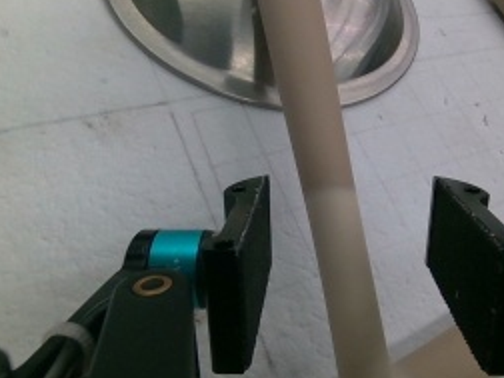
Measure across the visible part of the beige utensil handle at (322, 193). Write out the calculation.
Real span ≈ 1.1 cm
Opposite edges: (305, 197), (354, 187)
Apparent span = √((354 - 305)² + (197 - 187)²) = 50 px
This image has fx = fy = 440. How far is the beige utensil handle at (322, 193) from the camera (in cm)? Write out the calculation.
Distance from the camera = focal length × real span / apparent span = 440 × 1.1 / 50 = 9.7 cm
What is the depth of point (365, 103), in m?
0.186
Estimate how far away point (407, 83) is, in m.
0.200
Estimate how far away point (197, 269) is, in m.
0.076
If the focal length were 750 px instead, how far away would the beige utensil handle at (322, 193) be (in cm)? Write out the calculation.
Distance from the camera = focal length × real span / apparent span = 750 × 1.1 / 50 = 16.5 cm
